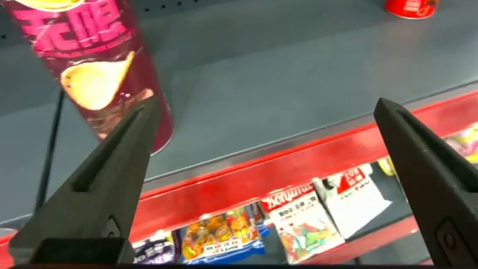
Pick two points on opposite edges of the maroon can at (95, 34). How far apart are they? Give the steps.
Physical size ≈ 6.4 cm
Opposite edges: (49, 68), (132, 7)
Size in pixels = sqrt((132 - 49)^2 + (68 - 7)^2) = 103 px
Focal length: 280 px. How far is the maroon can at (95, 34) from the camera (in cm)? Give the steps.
Depth = focal length * physical size / size in pixels = 280 * 6.4 / 103 = 17.4 cm
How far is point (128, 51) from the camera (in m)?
0.183
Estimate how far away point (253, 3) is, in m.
0.447
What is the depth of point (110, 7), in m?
0.162
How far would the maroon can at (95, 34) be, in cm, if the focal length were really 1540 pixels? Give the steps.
Depth = focal length * physical size / size in pixels = 1540 * 6.4 / 103 = 95.7 cm
